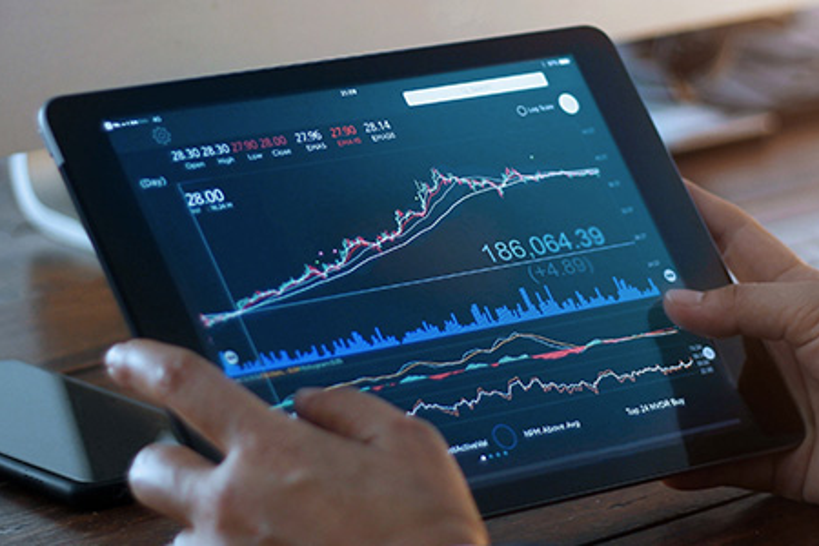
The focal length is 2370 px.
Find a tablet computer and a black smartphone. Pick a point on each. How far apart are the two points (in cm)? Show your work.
Tablet computer: at (430, 253), depth ≈ 85.6 cm
Black smartphone: at (22, 426), depth ≈ 91.0 cm
Difference across the image ≈ 17.0 cm
Depth difference = 91.0 - 85.6 = 5.4 cm
Straight-line distance = √(difference across the image² + depth difference²) = √(17.0² + 5.4²) = 17.8 cm
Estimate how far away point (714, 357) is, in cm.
85.6
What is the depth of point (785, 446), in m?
0.849
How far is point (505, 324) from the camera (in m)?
0.846
